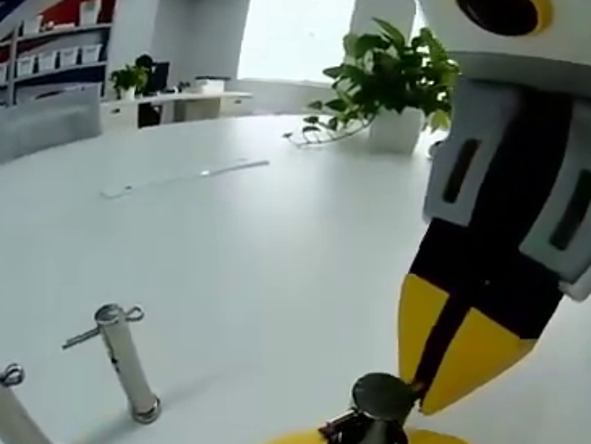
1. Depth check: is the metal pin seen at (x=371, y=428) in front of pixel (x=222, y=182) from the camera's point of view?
yep
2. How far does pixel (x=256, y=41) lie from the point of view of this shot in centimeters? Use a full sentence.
The depth of pixel (x=256, y=41) is 377.9 cm.
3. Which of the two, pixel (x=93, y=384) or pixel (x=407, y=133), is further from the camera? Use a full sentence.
Of pixel (x=93, y=384) and pixel (x=407, y=133), the more remote from the camera is pixel (x=407, y=133).
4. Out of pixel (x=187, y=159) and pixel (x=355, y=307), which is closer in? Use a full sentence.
For pixel (x=187, y=159) versus pixel (x=355, y=307), closer to the camera is pixel (x=355, y=307).
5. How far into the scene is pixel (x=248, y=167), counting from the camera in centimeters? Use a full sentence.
Looking through the camera, pixel (x=248, y=167) is about 56.5 cm away.
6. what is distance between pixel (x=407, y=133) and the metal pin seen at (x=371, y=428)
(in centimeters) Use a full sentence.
The estimated distance from the metal pin seen at (x=371, y=428) to pixel (x=407, y=133) is 84.0 cm.
